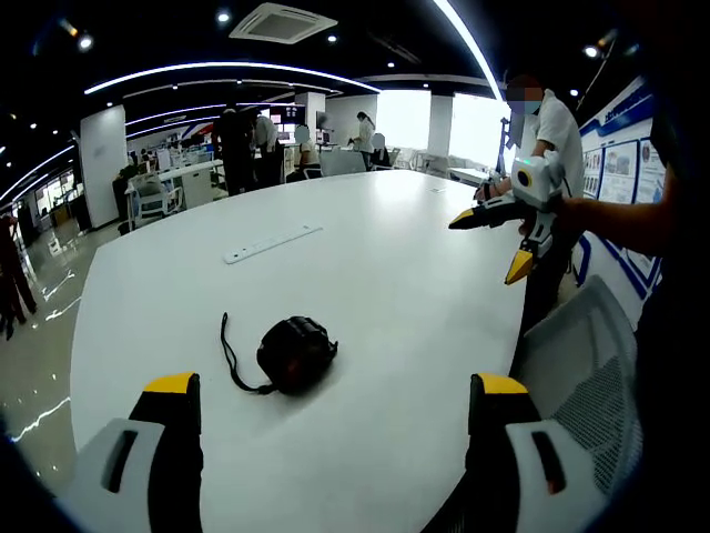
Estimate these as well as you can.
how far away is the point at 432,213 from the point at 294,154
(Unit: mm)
3458 mm
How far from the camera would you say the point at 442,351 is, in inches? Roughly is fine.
12 in
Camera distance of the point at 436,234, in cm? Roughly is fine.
69 cm
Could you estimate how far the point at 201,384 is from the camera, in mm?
240 mm
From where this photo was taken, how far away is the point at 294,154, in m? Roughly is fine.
3.60 m
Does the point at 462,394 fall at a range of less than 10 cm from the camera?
no
